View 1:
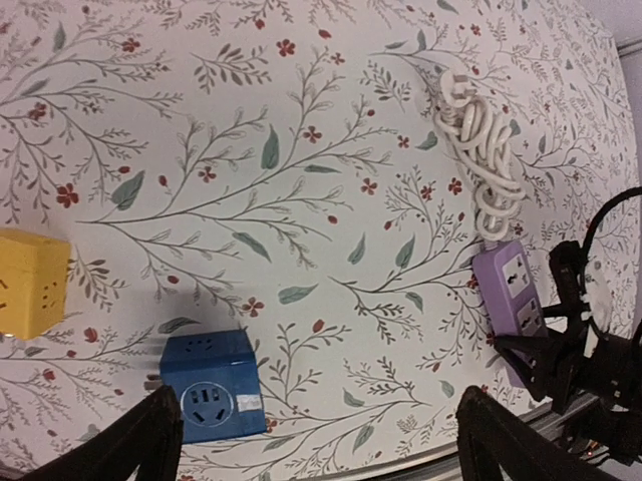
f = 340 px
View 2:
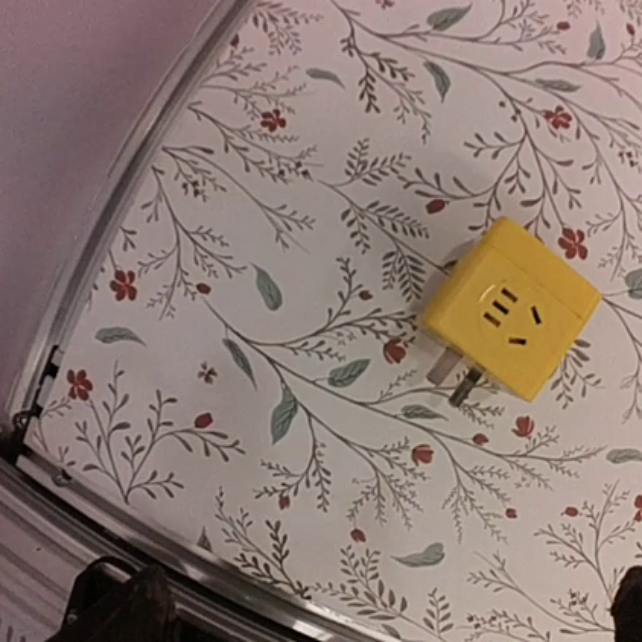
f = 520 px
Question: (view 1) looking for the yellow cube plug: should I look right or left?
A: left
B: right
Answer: A

